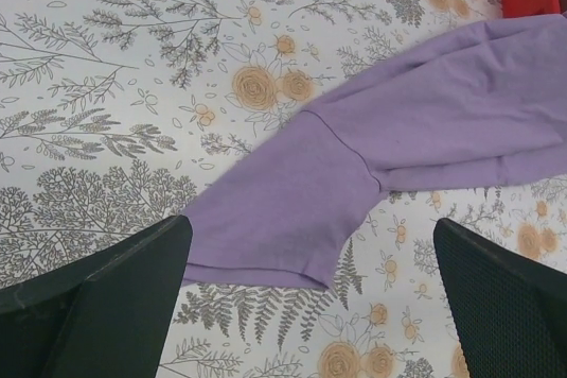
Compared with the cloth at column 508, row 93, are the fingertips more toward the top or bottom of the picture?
Bottom.

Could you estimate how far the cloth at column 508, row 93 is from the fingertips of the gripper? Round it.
42 cm.

